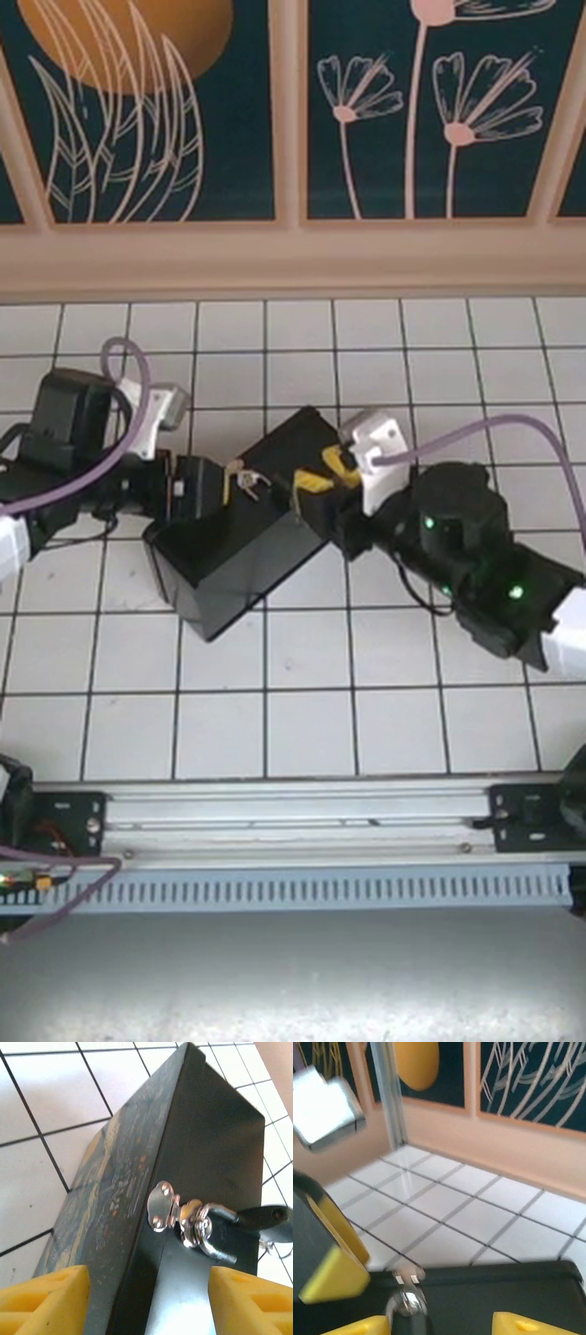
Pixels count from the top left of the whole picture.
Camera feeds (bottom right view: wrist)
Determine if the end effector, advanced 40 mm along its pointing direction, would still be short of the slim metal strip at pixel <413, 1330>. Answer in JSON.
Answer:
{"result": true}
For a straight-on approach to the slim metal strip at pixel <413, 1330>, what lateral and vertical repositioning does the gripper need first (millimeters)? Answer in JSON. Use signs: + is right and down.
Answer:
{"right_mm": -14, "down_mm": 62}
